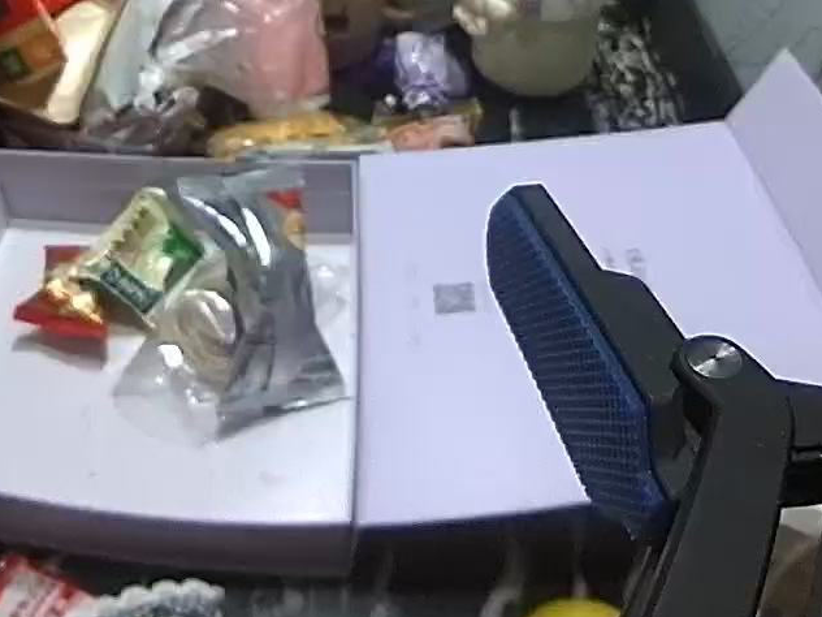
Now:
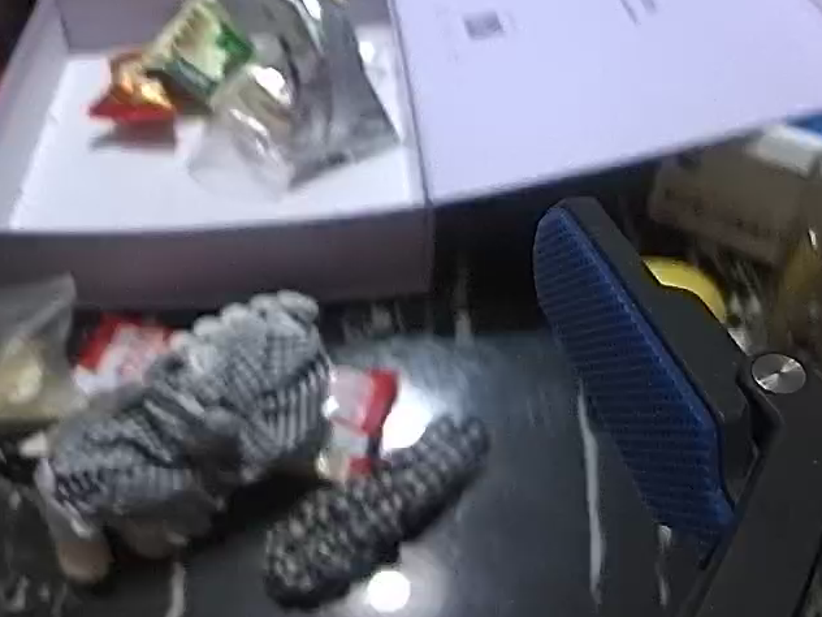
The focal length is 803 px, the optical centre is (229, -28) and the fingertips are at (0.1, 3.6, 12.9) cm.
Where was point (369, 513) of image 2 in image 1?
out of view
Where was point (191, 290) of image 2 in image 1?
[97, 546]
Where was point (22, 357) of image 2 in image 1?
out of view
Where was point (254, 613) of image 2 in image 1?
out of view
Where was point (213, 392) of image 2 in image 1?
out of view
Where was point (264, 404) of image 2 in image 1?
out of view
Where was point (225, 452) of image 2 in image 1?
out of view
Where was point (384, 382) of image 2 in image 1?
out of view
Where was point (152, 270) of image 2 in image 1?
[56, 528]
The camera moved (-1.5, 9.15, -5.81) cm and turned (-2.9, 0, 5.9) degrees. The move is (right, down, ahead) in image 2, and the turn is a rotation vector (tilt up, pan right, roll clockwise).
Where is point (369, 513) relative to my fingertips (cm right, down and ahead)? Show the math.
Same point in image 1: out of view, so can't triangulate
Depth ~ 22.8 cm
Right of the camera ~ 4.8 cm
Down from the camera ~ 18.6 cm
From the fingertips = (right, down, depth) - fingertips = (4.8, 18.6, 22.8) - (0.1, 3.6, 12.9) = (4.7, 15.0, 9.9) cm
Between the fingers? no
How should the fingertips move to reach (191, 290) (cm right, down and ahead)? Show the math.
Same point in image 1: (97, 546)
Lens distortion: too large to triangulate
Depth ~ 34.9 cm
Right of the camera ~ -1.7 cm
Down from the camera ~ 14.6 cm
From the fingertips = (right, down, depth) - fingertips = (-1.7, 14.6, 34.9) - (0.1, 3.6, 12.9) = (-1.8, 11.0, 22.0) cm
Between the fingers? no
